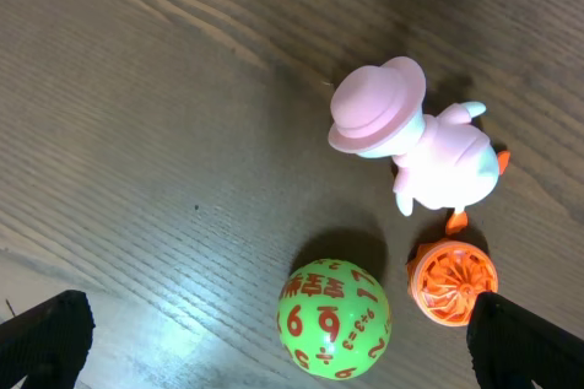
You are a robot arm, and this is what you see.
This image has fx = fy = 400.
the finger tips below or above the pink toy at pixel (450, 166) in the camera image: Below.
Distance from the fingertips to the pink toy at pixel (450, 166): 16.6 cm.
